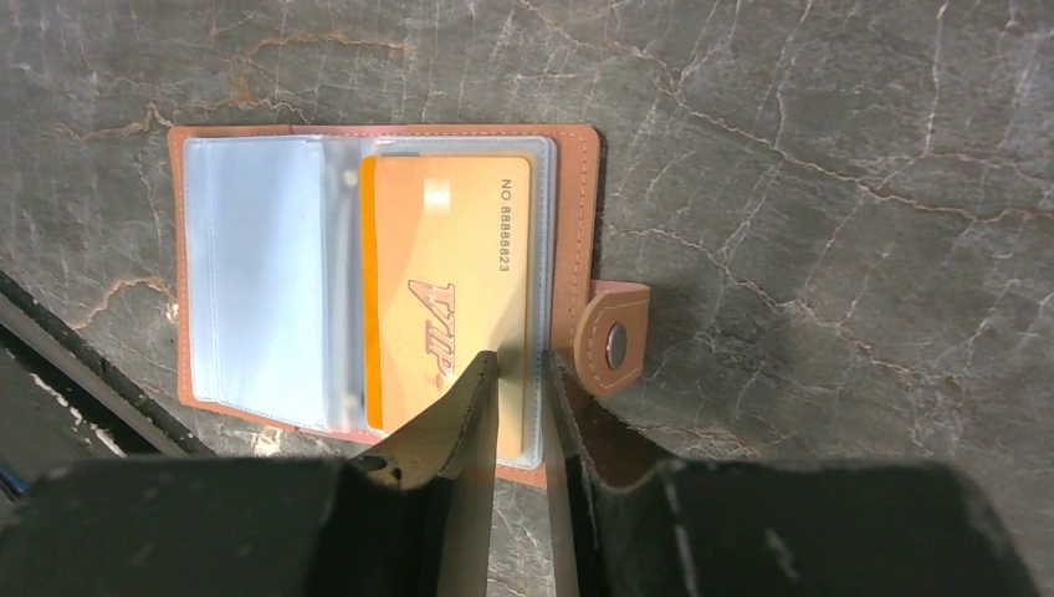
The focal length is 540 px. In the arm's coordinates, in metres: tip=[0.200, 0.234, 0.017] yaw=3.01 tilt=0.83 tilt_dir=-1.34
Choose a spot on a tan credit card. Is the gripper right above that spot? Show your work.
Tan credit card: at (444, 202)
Going straight down, the gripper lands at: (523, 360)
Gap right in the image ≈ -0.024 m
Gap up in the image ≈ 0.044 m
Image right, in the arm's axes = (cos(yaw), sin(yaw)) = (cos(3.01), sin(3.01)) = (-0.991, 0.131)
Image up, in the arm's axes = (-sin(yaw), cos(yaw)) = (-0.131, -0.991)
Move = gap right × image right + gap up × image up = -0.024 × (-0.991, 0.131) + 0.044 × (-0.131, -0.991) = (0.018, -0.047) m
Goal = tip + move = (0.200, 0.234) + (0.018, -0.047) = (0.218, 0.187) m
Length of the move = √(0.018² + (-0.047)²) = 0.050 m
Lined up (within 0.02 m)? 0.050 ≥ 0.02, so no
